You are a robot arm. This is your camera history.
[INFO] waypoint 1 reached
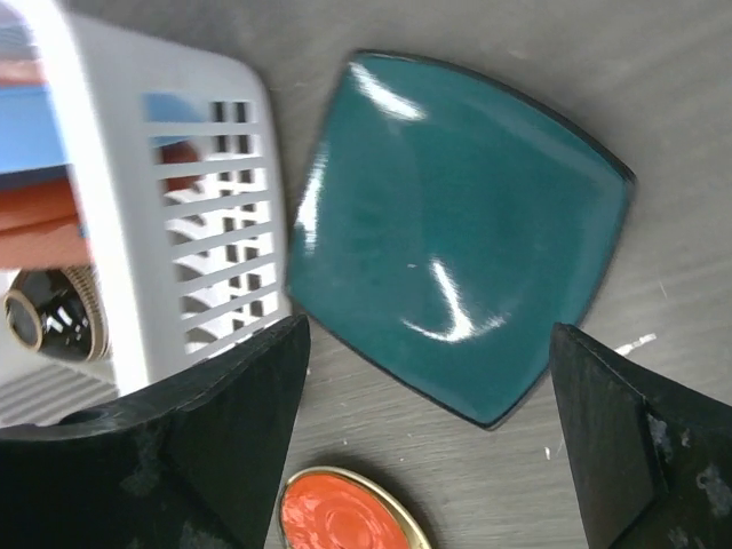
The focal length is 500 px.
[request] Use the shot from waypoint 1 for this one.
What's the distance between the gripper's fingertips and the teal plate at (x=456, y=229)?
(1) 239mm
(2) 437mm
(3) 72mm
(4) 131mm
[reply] 4
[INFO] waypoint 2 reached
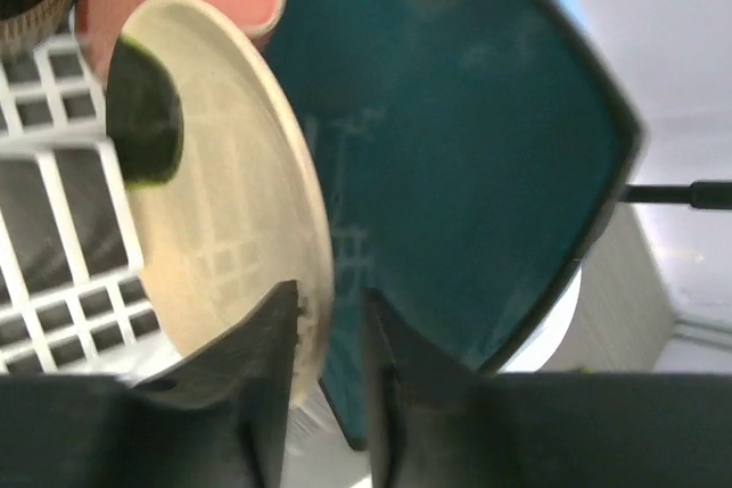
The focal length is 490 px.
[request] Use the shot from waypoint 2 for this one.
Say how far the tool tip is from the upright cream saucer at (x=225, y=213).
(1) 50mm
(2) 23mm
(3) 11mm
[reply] 1
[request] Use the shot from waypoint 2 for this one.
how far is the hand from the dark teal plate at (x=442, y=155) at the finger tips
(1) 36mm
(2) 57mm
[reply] 2
